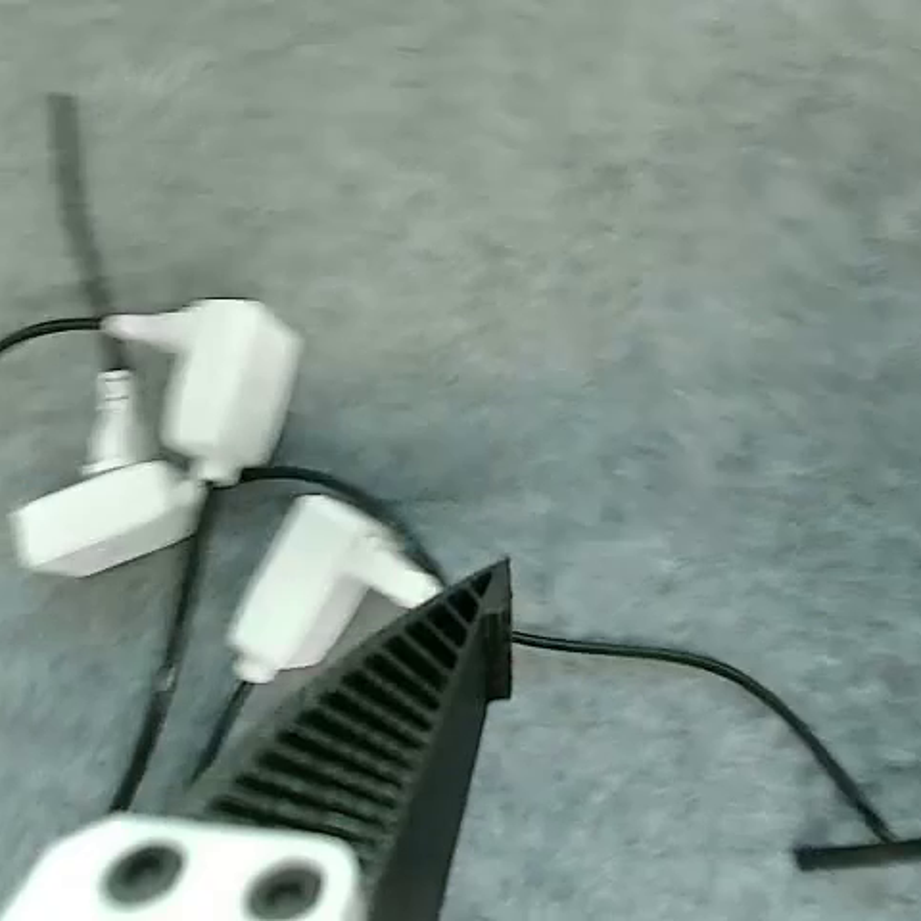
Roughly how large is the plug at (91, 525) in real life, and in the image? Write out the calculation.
Physical size ≈ 5.7 cm
Edge pixels: (18, 553), (202, 485)
Size in the image = sqrt((202 - 18)^2 + (553 - 485)^2) = 196 px
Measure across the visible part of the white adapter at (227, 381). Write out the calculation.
Physical size ≈ 5.2 cm
Edge pixels: (188, 308), (267, 457)
Size in the image = sqrt((267 - 188)^2 + (457 - 308)^2) = 169 px
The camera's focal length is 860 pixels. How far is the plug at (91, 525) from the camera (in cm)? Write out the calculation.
Depth = focal length * physical size / size in the image = 860 * 5.7 / 196 = 25.0 cm
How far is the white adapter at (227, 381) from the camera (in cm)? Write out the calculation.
Depth = focal length * physical size / size in the image = 860 * 5.2 / 169 = 26.5 cm
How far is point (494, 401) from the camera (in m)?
0.27
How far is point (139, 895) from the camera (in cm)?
7.3
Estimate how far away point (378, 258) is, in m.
0.29
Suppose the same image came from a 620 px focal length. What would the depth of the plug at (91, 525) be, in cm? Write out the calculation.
Depth = focal length * physical size / size in the image = 620 * 5.7 / 196 = 18.0 cm
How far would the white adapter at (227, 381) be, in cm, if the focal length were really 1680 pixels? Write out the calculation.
Depth = focal length * physical size / size in the image = 1680 * 5.2 / 169 = 51.7 cm
